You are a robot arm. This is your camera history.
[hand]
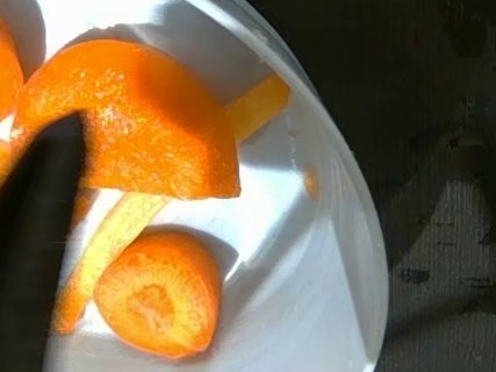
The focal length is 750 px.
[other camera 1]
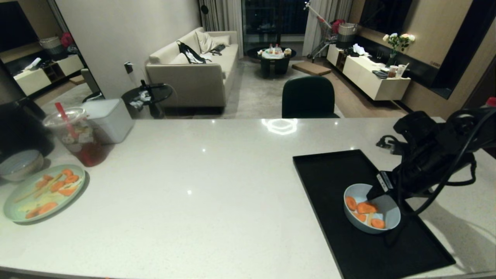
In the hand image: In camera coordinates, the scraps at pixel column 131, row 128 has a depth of 14.0 centimetres.
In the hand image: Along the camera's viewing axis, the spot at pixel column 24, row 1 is 14.3 centimetres out.
